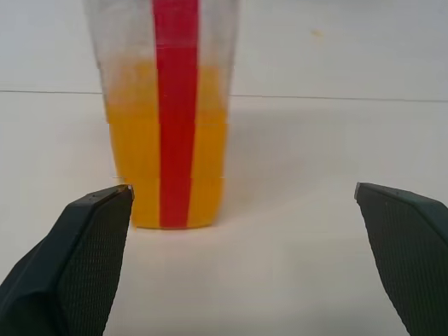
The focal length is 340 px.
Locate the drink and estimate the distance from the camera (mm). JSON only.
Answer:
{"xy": [164, 164], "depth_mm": 128}

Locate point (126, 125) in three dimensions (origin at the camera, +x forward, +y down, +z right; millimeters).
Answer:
(119, -15, -35)

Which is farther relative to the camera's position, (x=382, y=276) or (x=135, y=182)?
(x=135, y=182)

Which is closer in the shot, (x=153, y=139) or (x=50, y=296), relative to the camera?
(x=50, y=296)

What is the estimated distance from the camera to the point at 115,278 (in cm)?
8.4

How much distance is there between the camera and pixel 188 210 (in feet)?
0.476

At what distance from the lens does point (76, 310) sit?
6.3 centimetres

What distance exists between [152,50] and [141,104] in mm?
19

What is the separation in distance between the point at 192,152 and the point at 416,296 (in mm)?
83

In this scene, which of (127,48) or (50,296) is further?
(127,48)

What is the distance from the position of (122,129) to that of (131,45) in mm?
30

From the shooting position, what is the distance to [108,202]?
82 mm

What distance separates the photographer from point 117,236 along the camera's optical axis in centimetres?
8.7

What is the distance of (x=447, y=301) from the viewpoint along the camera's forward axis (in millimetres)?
65

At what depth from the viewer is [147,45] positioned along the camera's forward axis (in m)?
0.103

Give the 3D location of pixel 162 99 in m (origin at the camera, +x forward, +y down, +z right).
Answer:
(0.114, -0.023, -0.021)

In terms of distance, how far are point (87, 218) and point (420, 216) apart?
0.238 feet

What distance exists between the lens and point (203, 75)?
0.364ft
